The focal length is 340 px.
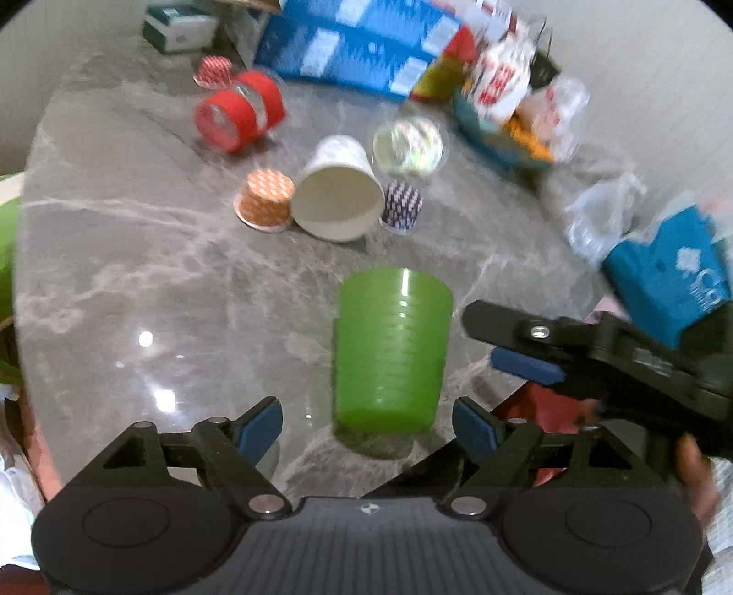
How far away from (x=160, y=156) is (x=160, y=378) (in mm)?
203

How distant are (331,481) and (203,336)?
115 millimetres

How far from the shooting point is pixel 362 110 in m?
0.432

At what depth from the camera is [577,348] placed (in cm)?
11.3

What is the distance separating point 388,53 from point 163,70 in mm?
342

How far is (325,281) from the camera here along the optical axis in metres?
0.252

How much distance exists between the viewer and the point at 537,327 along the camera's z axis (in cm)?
13.2

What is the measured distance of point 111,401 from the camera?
14.7 cm

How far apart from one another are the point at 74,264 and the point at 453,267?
328 millimetres

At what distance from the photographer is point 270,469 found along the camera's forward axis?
0.172 metres

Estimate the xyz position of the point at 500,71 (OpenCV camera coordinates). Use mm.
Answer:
(229, -430, 431)

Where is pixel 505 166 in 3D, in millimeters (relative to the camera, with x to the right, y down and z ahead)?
(271, -306, 576)

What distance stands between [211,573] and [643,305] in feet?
2.388

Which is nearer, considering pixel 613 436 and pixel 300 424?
pixel 613 436

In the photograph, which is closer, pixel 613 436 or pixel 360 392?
pixel 613 436

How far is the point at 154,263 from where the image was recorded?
0.194m

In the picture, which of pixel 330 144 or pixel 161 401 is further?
pixel 330 144

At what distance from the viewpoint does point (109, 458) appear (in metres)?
0.066

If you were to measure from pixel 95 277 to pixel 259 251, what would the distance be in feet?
0.399

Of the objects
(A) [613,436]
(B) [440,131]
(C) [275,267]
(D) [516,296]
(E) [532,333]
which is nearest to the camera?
(A) [613,436]

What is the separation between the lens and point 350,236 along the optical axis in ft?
0.890

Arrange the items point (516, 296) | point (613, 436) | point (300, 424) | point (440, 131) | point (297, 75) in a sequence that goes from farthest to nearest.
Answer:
point (440, 131)
point (297, 75)
point (516, 296)
point (300, 424)
point (613, 436)

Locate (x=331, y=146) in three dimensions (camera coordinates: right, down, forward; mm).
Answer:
(-28, -144, 252)
